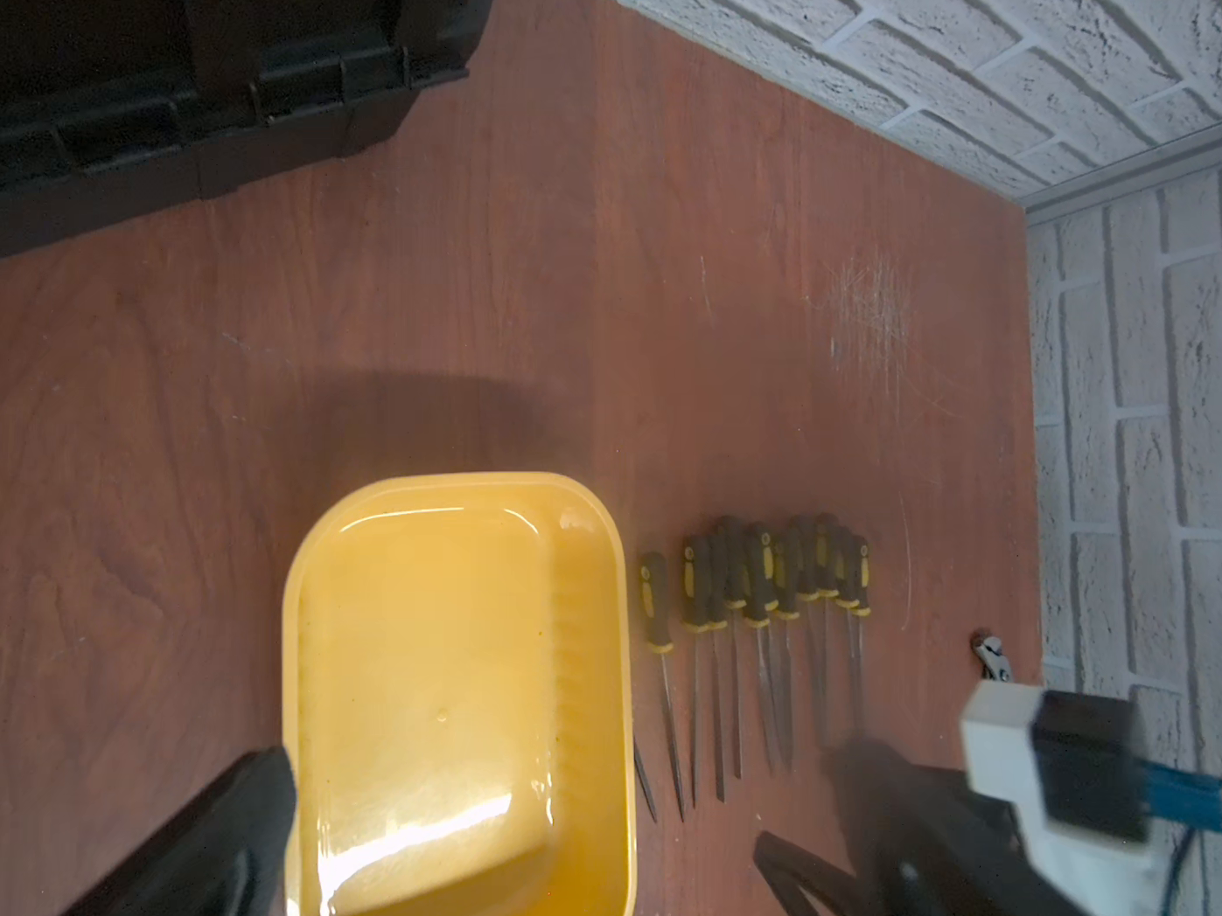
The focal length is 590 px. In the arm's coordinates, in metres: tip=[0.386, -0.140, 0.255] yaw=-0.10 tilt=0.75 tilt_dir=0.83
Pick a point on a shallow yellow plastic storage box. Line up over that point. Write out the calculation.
Shallow yellow plastic storage box: at (457, 626)
Spot straight below the gripper: (344, 582)
Offset right in the picture ≈ 0.061 m
Offset up in the picture ≈ -0.026 m
Picture right, in the arm's axes = (cos(yaw), sin(yaw)) = (cos(-0.10), sin(-0.10)) = (0.995, -0.100)
Picture up, in the arm's axes = (-sin(yaw), cos(yaw)) = (0.100, 0.995)
Move = offset right × picture right + offset up × picture up = 0.061 × (0.995, -0.100) + (-0.026) × (0.100, 0.995) = (0.058, -0.032) m
New position = tip + move = (0.386, -0.140) + (0.058, -0.032) = (0.444, -0.172) m
Length of the move = √(0.058² + (-0.032)²) = 0.066 m
Lined up before the move (within 0.02 m)? 0.066 ≥ 0.02, so no
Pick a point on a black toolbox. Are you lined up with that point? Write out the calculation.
Black toolbox: at (25, 69)
Spot straight below the gripper: (344, 582)
Offset right in the picture ≈ -0.105 m
Offset up in the picture ≈ 0.148 m
Picture right, in the arm's axes = (cos(yaw), sin(yaw)) = (cos(-0.10), sin(-0.10)) = (0.995, -0.100)
Picture up, in the arm's axes = (-sin(yaw), cos(yaw)) = (0.100, 0.995)
Move = offset right × picture right + offset up × picture up = -0.105 × (0.995, -0.100) + 0.148 × (0.100, 0.995) = (-0.090, 0.158) m
New position = tip + move = (0.386, -0.140) + (-0.090, 0.158) = (0.296, 0.018) m
Length of the move = √((-0.090)² + 0.158²) = 0.182 m
Lined up (within 0.02 m)? 0.182 ≥ 0.02, so no
